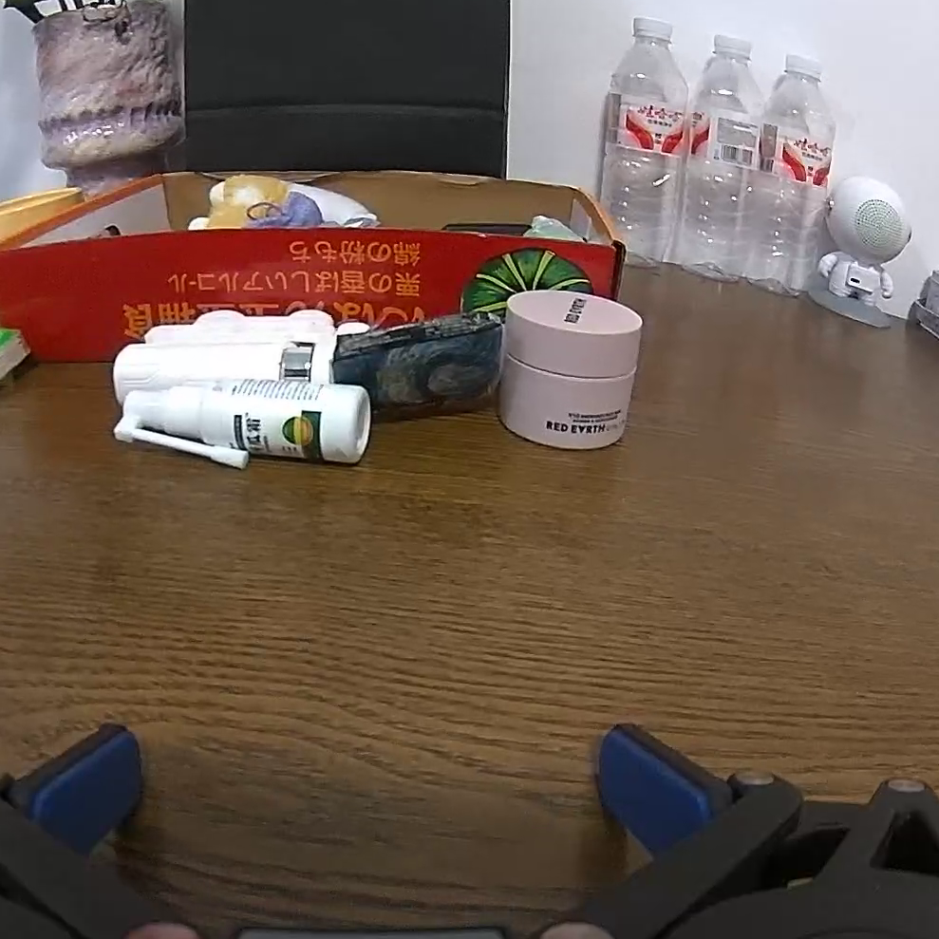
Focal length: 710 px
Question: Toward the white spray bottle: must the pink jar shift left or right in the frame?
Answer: left

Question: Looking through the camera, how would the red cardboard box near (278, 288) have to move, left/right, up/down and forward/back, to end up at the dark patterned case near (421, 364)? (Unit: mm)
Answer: right by 61mm, down by 51mm, back by 46mm

